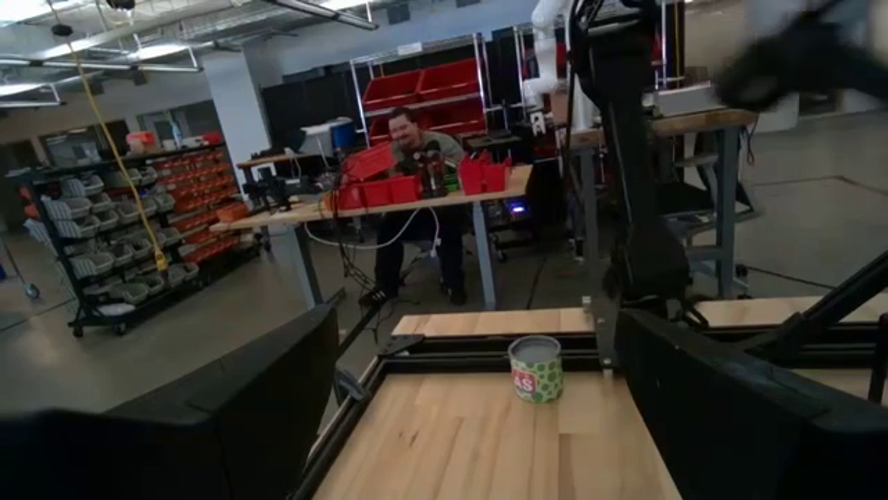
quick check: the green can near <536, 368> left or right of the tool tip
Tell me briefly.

That's right.

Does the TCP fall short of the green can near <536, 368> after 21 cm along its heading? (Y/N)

Y.

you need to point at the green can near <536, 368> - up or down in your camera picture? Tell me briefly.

Camera frame says down.

